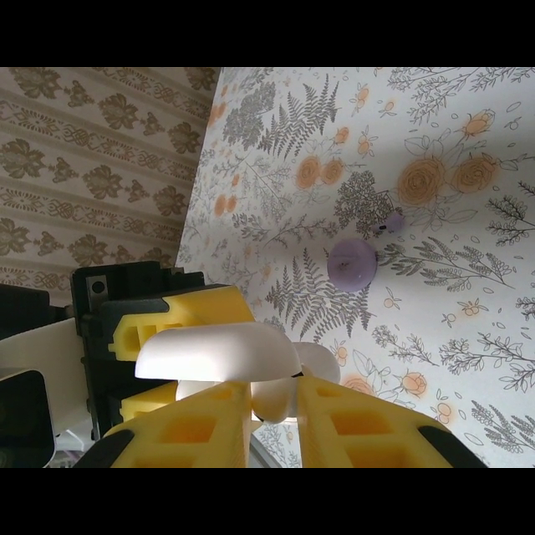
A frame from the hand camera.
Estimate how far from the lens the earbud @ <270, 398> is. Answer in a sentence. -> I'd estimate 0.093 meters.
